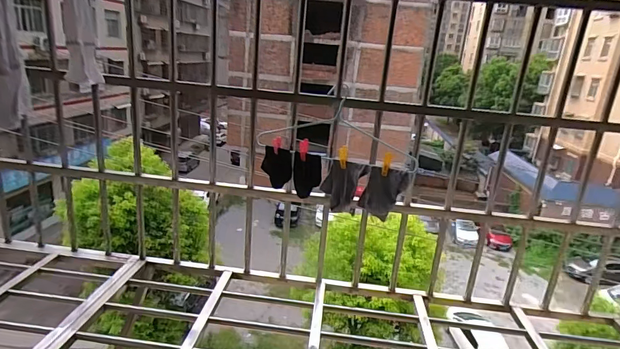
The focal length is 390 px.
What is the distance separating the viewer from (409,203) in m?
1.023

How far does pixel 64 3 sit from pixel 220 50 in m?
0.370

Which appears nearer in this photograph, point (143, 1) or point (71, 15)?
point (71, 15)

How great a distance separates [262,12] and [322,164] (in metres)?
0.465

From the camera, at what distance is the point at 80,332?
852 millimetres

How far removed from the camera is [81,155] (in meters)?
1.672

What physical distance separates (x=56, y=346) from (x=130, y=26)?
761 mm

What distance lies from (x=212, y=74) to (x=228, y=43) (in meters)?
0.098

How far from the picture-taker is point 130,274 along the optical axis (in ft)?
3.488

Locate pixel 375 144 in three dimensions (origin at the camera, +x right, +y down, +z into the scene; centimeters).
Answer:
(16.9, -7.8, 100.0)

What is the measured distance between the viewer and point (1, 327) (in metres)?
1.031

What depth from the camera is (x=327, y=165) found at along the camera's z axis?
38.18 inches

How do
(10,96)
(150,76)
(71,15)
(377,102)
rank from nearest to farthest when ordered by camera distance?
1. (10,96)
2. (71,15)
3. (377,102)
4. (150,76)

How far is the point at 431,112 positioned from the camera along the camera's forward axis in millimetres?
970

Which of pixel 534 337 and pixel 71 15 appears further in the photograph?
pixel 534 337

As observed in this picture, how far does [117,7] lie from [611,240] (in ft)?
4.491

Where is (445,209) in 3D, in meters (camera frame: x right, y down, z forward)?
(0.359, 0.093, 1.019)

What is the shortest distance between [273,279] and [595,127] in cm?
93.3

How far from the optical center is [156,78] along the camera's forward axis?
1092 mm

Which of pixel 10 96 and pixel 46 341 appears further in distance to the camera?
pixel 46 341

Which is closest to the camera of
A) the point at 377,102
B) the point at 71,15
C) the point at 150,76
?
the point at 71,15

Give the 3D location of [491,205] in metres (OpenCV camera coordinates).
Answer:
(0.484, 0.083, 1.031)

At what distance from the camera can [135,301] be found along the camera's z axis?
41.44 inches
